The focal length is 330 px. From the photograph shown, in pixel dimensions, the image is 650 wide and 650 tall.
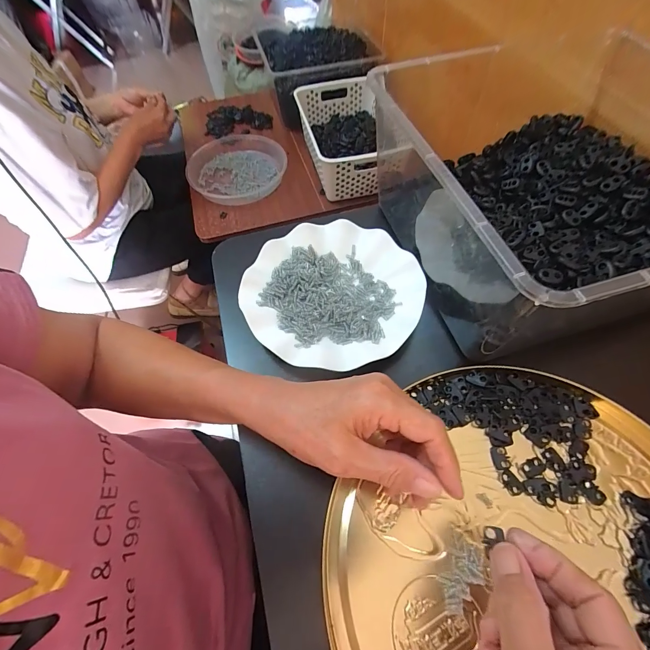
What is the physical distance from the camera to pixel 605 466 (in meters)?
0.27

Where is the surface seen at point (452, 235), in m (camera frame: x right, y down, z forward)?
(0.143, -0.100, 0.370)

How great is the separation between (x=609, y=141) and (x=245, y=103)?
3.284 ft

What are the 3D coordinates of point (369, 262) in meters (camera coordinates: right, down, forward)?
(0.051, -0.071, 0.374)

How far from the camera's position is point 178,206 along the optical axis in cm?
86.2

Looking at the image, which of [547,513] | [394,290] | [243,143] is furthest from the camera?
[243,143]

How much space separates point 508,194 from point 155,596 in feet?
1.65

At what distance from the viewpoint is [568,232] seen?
33.7 centimetres

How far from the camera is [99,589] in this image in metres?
0.18

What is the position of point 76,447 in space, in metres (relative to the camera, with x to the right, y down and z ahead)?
(-0.145, 0.071, 0.191)

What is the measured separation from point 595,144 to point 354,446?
1.414ft

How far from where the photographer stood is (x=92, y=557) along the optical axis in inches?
7.10

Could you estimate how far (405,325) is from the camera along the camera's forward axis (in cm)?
31.9

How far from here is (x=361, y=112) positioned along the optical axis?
0.88 meters

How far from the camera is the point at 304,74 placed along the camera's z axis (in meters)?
0.83

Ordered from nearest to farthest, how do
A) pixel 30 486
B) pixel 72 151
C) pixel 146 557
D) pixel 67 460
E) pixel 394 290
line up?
pixel 30 486 → pixel 67 460 → pixel 146 557 → pixel 394 290 → pixel 72 151

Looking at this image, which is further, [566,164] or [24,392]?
[566,164]

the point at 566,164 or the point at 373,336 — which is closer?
the point at 373,336

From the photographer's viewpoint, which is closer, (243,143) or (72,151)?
(72,151)

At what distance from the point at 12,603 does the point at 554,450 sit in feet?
1.17

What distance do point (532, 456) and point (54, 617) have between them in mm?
325

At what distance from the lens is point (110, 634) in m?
0.17

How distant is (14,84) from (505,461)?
933 millimetres
